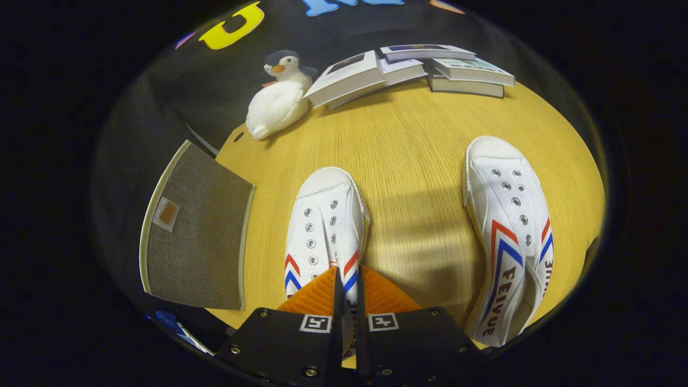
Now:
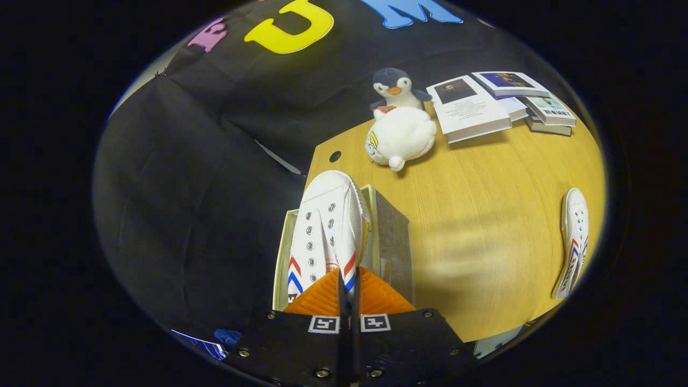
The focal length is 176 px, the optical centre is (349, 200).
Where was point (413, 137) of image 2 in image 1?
[274, 105]
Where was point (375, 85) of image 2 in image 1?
[264, 66]
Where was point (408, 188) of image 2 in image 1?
[266, 157]
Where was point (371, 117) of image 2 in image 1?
hidden
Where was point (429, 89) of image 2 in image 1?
[330, 66]
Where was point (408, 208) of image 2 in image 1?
[259, 176]
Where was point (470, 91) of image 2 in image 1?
[360, 59]
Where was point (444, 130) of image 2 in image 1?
[306, 94]
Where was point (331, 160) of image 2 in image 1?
[235, 140]
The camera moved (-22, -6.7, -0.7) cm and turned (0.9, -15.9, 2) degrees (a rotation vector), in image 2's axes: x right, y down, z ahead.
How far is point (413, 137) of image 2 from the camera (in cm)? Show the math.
Match in image 1: (274, 105)
Lens distortion: too large to triangulate
Depth ≈ 34.8 cm
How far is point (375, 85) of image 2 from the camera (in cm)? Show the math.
Match in image 1: (264, 66)
Lens distortion: too large to triangulate
Depth ≈ 36.5 cm
